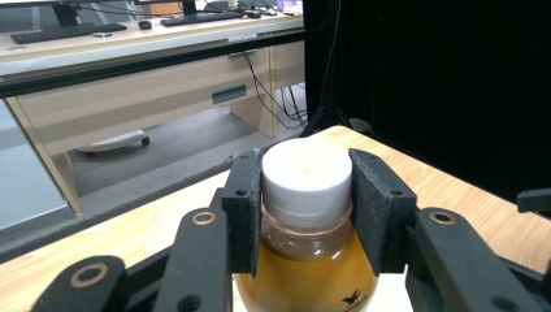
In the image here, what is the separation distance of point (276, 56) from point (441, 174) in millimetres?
1333

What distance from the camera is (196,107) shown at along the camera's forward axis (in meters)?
1.526

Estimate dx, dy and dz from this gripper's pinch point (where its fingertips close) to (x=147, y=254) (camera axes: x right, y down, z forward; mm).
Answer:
(-200, 138, 303)

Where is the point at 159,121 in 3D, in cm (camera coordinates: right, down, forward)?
(-59.4, -17.7, 143.3)

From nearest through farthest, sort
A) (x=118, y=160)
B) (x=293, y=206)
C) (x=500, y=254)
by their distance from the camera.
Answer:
(x=293, y=206)
(x=500, y=254)
(x=118, y=160)

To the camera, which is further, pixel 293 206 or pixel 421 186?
pixel 421 186

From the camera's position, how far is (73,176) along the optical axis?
1569 millimetres

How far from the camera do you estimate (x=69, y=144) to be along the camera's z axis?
1.232m

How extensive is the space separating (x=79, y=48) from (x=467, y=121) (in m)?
1.657

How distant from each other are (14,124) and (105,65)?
0.489m

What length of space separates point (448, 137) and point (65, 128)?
1741 millimetres

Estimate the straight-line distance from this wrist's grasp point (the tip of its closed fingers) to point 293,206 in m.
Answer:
0.033

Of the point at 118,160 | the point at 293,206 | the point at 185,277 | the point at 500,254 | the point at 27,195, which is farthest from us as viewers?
the point at 118,160

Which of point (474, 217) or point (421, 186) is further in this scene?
point (421, 186)

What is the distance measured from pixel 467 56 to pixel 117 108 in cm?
154.6

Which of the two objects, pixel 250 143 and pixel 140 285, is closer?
pixel 140 285

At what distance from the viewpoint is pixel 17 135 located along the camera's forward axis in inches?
42.65

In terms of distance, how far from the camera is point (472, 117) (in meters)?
1.237

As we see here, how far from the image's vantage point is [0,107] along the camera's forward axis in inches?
40.38

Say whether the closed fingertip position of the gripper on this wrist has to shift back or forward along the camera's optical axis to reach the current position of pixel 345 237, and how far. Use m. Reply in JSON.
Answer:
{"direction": "back", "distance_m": 0.026}

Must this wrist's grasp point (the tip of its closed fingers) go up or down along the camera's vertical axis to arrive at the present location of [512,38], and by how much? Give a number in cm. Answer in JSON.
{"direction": "up", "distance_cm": 44.2}

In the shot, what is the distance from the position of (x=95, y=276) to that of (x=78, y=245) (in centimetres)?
48.2

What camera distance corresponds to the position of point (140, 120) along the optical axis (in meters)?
1.377

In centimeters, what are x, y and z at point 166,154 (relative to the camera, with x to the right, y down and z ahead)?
(-68.8, -1.4, 178.0)

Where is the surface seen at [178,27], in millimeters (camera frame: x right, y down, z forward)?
(-483, -638, 1396)

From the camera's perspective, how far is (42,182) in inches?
47.55

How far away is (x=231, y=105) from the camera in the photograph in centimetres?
221.8
